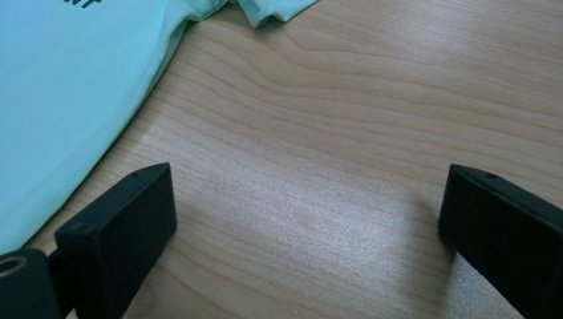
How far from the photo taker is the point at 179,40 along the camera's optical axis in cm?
14.0

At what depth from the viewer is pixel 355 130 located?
116 mm

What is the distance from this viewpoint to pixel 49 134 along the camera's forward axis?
115 mm

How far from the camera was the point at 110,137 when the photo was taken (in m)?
0.112

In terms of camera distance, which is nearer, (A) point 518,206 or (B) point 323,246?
(A) point 518,206

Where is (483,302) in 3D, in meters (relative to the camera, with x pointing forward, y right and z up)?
(0.088, 0.062, -0.044)

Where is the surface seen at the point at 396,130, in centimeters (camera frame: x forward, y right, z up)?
(11.6, 4.6, 1.1)

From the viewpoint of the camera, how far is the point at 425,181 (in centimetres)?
10.6

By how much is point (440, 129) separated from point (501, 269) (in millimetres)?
64

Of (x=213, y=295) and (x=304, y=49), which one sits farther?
(x=304, y=49)

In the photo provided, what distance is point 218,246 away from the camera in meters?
0.096

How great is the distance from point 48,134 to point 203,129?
6.2 cm

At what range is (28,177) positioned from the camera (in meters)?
0.107

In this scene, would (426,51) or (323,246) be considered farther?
(426,51)

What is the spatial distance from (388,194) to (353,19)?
9.4 centimetres

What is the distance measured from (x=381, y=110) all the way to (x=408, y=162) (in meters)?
0.025

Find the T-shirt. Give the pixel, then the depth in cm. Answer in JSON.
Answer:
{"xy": [65, 93], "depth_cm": 12.4}

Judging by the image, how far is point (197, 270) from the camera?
9.3 centimetres
